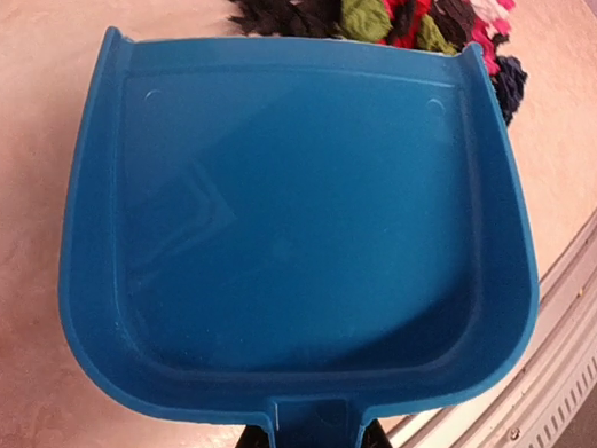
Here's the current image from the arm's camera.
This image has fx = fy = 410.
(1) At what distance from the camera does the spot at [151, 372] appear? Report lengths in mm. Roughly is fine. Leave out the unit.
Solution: 96
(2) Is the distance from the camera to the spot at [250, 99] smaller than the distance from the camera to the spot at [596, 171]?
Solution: yes
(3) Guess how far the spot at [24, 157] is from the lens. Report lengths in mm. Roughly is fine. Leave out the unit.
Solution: 192
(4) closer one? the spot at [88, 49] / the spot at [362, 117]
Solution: spot at [362, 117]
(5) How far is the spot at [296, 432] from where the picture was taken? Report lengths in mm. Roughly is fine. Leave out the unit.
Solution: 75
